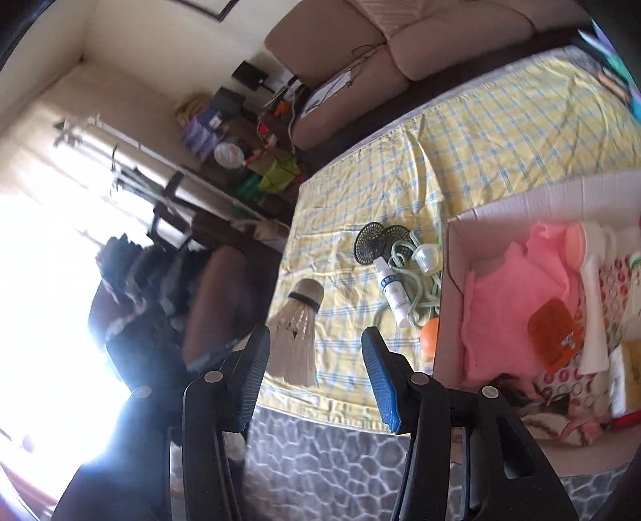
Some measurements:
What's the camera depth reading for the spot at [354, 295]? 13.6 inches or so.
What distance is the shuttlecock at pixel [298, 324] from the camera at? Its depth is about 7.0 inches.
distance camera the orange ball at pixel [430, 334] 7.9 inches from the camera.
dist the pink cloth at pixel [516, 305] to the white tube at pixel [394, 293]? That's roughly 5.5 inches.
